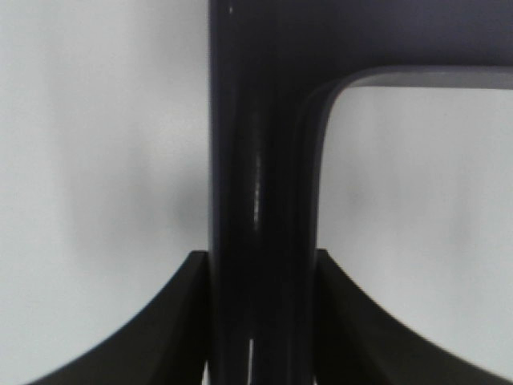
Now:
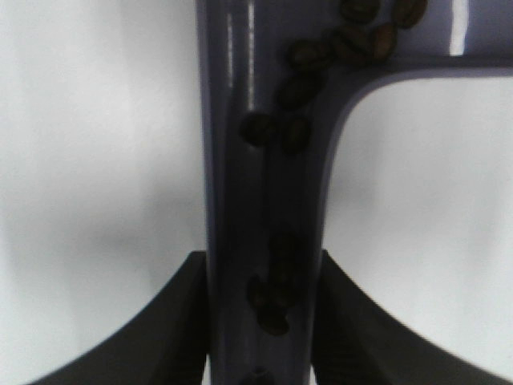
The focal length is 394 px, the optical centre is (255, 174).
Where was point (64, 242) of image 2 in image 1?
[176, 206]
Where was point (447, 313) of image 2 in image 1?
[486, 271]
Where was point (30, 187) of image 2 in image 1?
[154, 162]
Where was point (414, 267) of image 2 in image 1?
[455, 229]
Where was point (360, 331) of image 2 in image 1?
on the gripper
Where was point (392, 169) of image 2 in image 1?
[433, 145]
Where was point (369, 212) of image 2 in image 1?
[416, 181]
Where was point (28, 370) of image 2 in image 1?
hidden
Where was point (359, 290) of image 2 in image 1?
on the gripper
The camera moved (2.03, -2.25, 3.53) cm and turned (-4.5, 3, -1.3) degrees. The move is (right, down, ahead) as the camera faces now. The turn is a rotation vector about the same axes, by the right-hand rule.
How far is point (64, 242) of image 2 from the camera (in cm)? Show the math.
Match in image 1: (176, 206)
Lens distortion: small
Without the rotation = (176, 206) rotated by (4.5, -3, 1.3) degrees = (154, 173)
Disparity in x = 154 − 64 = 90 px
Pixels from centre = 154 − 255 = -101 px
Depth = (focal length × move right − pixels from centre × move ahead) / disparity = (394 × 2.03 − (-101) × 3.53) / 90 = (799.82 − (-356.53)) / 90 = 1156.35 / 90 = 12.8 cm
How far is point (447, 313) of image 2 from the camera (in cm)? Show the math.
Match in image 1: (486, 271)
Lens distortion: small
Without the rotation = (486, 271) rotated by (4.5, -3, 1.3) degrees = (454, 241)
Disparity in y = 241 − 313 = -72 px
Pixels from centre = 241 − 174 = 67 px
Depth = (focal length × move down − pixels from centre × move ahead) / disparity = (394 × (-2.25) − 67 × 3.53) / (-72) = (-886.5 − 236.51) / (-72) = -1123.01 / (-72) = 15.6 cm
